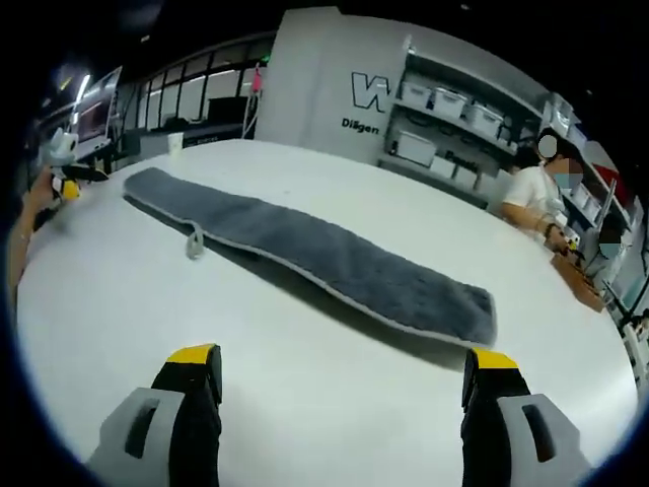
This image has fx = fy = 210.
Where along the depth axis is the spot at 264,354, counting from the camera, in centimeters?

roughly 15.0 cm

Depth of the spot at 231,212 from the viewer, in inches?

roughly 10.9 in

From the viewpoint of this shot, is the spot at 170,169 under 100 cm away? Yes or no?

yes

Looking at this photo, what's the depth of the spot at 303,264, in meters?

roughly 0.208 m

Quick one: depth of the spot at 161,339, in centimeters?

roughly 12.7 cm

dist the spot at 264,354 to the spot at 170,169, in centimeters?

roughly 62.5 cm

